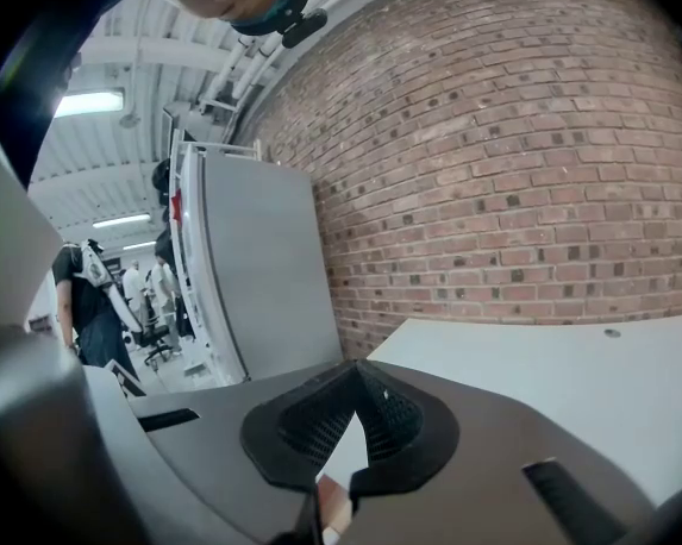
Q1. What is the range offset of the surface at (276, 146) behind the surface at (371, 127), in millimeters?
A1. 480 millimetres

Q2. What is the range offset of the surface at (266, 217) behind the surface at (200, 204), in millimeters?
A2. 181 millimetres

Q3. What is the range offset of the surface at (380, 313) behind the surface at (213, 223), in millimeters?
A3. 276 millimetres

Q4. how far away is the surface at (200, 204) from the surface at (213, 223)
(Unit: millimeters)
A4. 76 millimetres

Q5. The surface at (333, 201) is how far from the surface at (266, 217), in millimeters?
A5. 346 millimetres

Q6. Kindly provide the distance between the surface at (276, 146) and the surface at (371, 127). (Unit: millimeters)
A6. 815 millimetres

